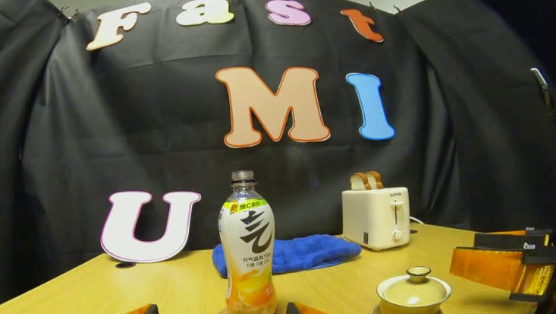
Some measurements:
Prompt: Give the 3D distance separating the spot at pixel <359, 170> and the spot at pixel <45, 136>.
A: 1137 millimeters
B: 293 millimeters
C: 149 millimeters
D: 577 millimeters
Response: A

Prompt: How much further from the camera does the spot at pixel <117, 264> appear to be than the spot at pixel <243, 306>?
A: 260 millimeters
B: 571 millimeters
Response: A

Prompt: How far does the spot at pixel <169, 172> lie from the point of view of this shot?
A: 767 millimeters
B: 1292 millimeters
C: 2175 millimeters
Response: A

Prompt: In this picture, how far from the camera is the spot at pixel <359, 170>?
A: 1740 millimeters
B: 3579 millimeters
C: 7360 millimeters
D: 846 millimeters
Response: D

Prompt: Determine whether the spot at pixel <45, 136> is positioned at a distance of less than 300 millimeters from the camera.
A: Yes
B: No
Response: B

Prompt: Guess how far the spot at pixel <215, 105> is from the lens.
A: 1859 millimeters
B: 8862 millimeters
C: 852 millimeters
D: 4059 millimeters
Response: C

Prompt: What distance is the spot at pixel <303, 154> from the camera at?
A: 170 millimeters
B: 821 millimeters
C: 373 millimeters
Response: B

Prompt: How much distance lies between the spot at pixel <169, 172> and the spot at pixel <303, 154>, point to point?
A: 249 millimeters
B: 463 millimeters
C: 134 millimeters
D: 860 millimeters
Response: B

